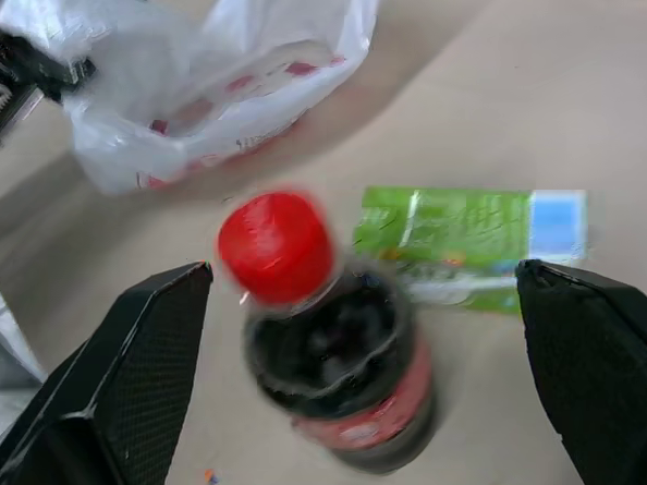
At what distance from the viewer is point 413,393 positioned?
0.140 m

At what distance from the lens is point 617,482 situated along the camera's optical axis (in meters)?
0.066

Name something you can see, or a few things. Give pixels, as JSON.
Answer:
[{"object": "bottle", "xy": [332, 351]}]

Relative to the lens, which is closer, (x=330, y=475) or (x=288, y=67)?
(x=330, y=475)

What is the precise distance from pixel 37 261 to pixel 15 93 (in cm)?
16.2

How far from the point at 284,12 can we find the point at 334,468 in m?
0.336

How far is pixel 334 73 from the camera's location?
323 millimetres

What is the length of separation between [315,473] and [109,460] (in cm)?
15.7

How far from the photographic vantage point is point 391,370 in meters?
0.122

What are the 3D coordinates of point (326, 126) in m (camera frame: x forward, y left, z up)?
(0.363, -0.002, 0.098)

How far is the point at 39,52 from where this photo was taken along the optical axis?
236 millimetres

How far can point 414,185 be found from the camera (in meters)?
0.285

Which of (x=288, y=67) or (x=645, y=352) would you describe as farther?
(x=288, y=67)

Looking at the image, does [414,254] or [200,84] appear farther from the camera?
[200,84]

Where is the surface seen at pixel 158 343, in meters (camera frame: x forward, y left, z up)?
(0.071, 0.027, -0.017)

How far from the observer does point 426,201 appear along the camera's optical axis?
21.6 centimetres

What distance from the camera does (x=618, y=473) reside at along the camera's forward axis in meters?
0.065

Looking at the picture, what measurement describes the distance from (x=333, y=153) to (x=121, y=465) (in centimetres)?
29.7
